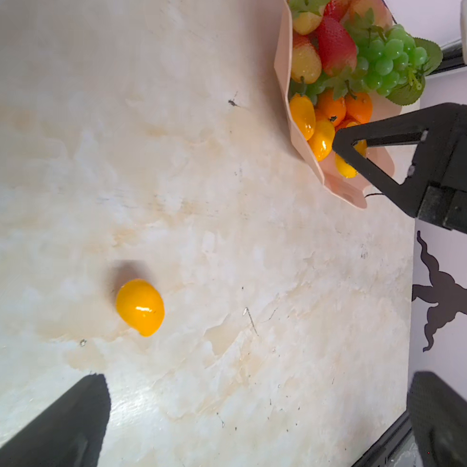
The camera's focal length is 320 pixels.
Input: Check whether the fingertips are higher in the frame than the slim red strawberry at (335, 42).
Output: no
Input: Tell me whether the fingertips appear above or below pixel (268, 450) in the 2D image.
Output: above
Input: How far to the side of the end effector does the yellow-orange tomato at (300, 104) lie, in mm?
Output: 43 mm right
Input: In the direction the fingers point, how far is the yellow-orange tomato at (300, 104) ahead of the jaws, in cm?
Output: 23.8 cm
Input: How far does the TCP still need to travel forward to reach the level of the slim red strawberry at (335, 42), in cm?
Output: 27.8 cm
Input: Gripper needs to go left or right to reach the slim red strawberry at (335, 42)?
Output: right
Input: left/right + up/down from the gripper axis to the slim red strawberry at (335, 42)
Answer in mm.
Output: 78 mm right, 86 mm up
